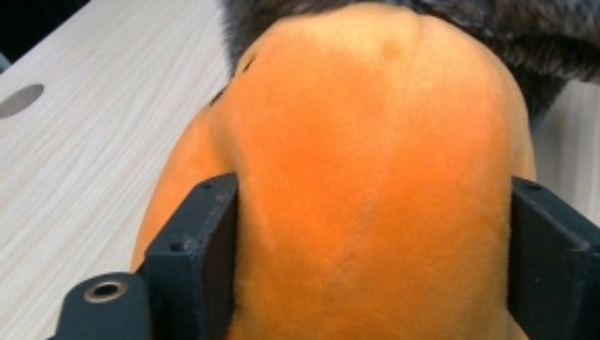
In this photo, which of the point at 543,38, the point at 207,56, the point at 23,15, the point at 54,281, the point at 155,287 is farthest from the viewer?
the point at 23,15

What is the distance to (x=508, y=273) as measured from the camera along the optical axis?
85mm

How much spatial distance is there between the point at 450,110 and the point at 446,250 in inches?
1.01

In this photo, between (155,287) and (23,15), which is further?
(23,15)

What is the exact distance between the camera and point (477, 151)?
0.081 m

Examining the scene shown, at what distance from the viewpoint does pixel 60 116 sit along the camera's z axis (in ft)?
1.246

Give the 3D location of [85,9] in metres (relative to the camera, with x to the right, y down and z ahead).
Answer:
(-0.256, -0.193, 0.552)

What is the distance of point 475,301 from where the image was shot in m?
0.079

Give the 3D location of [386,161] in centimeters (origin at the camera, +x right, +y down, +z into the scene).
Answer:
(1.6, -0.1, 7.9)

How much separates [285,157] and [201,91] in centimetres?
26.7

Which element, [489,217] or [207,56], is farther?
[207,56]

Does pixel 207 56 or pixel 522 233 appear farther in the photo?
pixel 207 56

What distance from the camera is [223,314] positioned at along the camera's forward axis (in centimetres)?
7.8

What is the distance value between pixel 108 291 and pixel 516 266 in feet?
0.232

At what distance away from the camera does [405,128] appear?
80mm

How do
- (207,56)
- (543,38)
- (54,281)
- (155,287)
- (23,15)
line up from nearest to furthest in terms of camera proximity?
(155,287) < (543,38) < (54,281) < (207,56) < (23,15)

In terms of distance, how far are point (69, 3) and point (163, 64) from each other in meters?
1.386

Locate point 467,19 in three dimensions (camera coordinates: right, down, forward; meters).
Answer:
(0.048, -0.044, 0.127)

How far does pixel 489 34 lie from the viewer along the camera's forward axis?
129 mm

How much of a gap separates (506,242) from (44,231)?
0.279 metres

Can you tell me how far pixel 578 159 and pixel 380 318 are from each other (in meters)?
0.166

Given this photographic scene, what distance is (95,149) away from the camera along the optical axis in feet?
1.074

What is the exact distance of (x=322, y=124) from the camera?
0.274 ft
